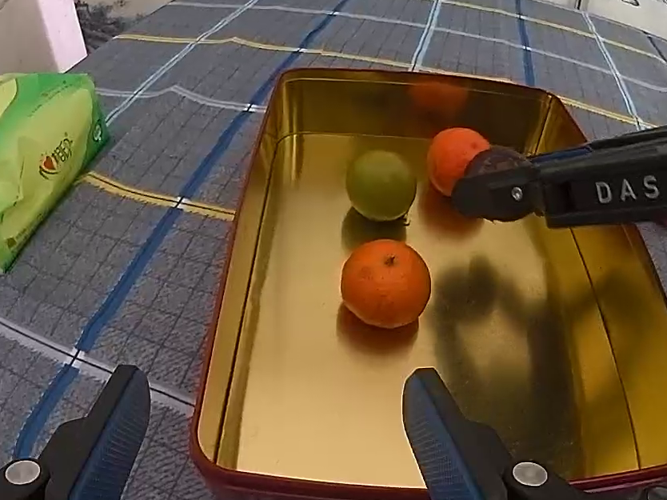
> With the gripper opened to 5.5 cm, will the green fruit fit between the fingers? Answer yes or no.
Yes
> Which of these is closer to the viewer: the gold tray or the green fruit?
gold tray
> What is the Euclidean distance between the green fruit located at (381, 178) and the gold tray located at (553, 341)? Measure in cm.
11.6
